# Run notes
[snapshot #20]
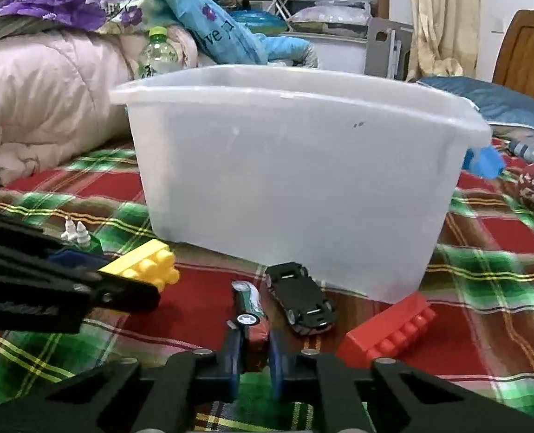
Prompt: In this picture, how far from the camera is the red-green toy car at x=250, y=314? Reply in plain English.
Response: Roughly 0.136 m from the viewpoint.

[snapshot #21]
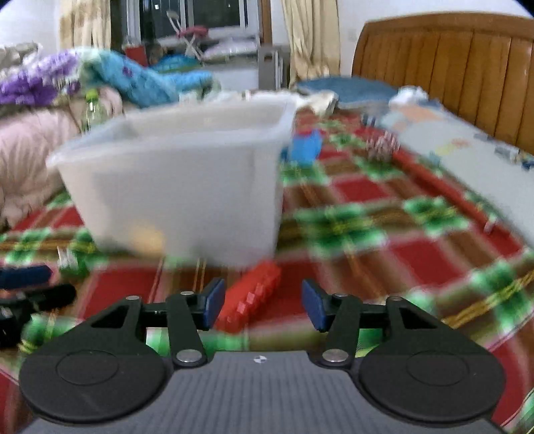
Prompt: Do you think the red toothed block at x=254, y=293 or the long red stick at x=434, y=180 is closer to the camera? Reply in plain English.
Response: The red toothed block is closer.

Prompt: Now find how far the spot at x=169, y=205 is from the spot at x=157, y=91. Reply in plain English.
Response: Straight line: 0.554 m.

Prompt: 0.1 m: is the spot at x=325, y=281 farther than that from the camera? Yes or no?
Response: Yes.

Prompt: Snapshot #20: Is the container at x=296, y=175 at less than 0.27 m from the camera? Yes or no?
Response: Yes.

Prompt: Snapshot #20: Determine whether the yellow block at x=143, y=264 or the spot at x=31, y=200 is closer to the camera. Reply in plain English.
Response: The yellow block at x=143, y=264 is nearer.

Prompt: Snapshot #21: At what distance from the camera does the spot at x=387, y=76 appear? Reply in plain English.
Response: The spot at x=387, y=76 sits about 1.002 m away.

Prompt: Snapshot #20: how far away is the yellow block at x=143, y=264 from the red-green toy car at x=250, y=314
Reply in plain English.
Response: It's about 0.079 m.

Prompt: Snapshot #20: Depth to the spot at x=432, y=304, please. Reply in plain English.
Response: Roughly 0.231 m from the viewpoint.

